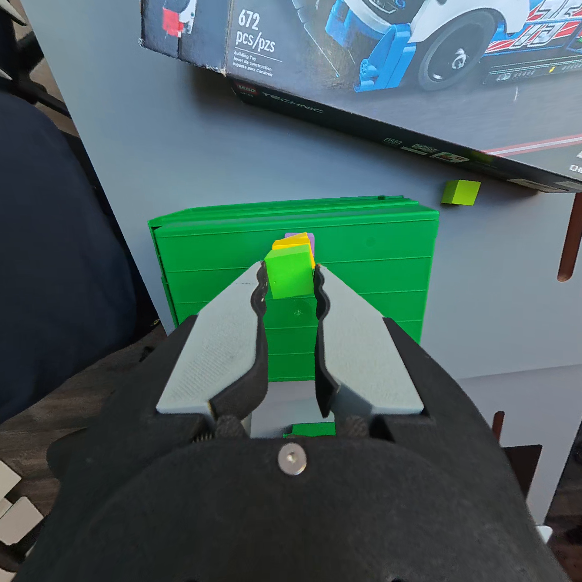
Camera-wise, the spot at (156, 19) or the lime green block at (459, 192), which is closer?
I'd say the spot at (156, 19).
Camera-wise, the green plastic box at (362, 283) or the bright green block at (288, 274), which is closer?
I'd say the bright green block.
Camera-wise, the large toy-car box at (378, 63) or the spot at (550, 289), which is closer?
I'd say the large toy-car box at (378, 63).
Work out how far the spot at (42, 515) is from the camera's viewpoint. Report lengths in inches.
Depth: 79.0 inches.
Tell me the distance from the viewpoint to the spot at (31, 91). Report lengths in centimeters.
69.5 centimeters or so.
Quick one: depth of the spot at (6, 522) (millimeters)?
Approximately 1810 millimeters.
